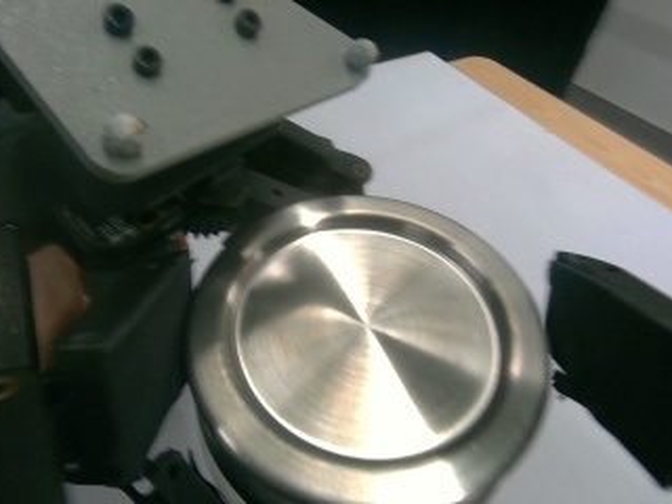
1. Which one is closer to the lens, the spot at pixel (412, 187) or the spot at pixel (486, 406), in this image? Format: JSON
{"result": "spot at pixel (486, 406)"}
2. What's the camera depth reading for the spot at pixel (253, 202), in inches? Format: JSON
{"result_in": 5.1}
3. I wonder if the spot at pixel (649, 74) is further away from the camera than the spot at pixel (586, 473). Format: JSON
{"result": true}
